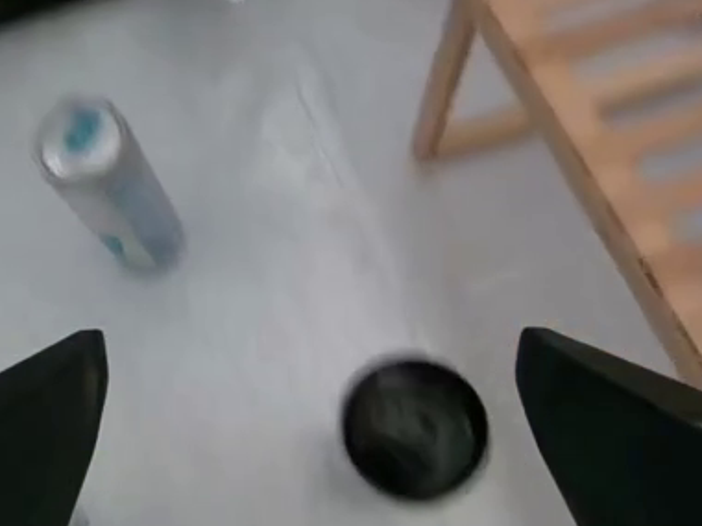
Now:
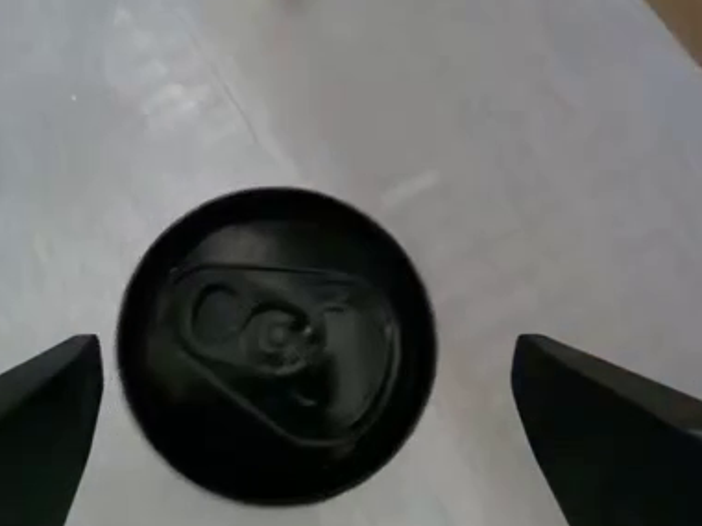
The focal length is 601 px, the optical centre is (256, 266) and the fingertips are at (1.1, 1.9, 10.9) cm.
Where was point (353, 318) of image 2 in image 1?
[451, 424]
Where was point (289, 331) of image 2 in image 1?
[420, 425]
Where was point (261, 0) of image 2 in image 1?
[402, 172]
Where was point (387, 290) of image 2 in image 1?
[468, 414]
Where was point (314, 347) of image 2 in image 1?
[433, 437]
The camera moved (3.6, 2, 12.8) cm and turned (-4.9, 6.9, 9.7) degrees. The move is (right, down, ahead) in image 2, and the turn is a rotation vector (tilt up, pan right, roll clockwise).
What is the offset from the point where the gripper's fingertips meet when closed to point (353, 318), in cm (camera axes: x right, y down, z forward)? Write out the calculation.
Match in image 1: (451, 424)
Lens distortion: small, but the parallax is too slight for a reliable depth
Estimated depth: about 10.4 cm
Right of the camera = (x - centre x) * depth / focal length = (353 - 256) * 10.4 / 601 = 1.7 cm
Down from the camera = (y - centre y) * depth / focal length = (318 - 266) * 10.4 / 601 = 0.9 cm
From the fingertips = (right, down, depth) - fingertips = (1.7, 0.9, 10.4) - (1.1, 1.9, 10.9) = (0.6, -1.0, -0.5) cm
Between the fingers? maybe
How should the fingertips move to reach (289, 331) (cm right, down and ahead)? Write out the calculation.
Match in image 1: (420, 425)
Lens distortion: too large to triangulate
Estimated depth: about 10.5 cm
Right of the camera = (x - centre x) * depth / focal length = (289 - 256) * 10.5 / 601 = 0.6 cm
Down from the camera = (y - centre y) * depth / focal length = (331 - 266) * 10.5 / 601 = 1.1 cm
From the fingertips = (right, down, depth) - fingertips = (0.6, 1.1, 10.5) - (1.1, 1.9, 10.9) = (-0.5, -0.8, -0.4) cm
Between the fingers? yes
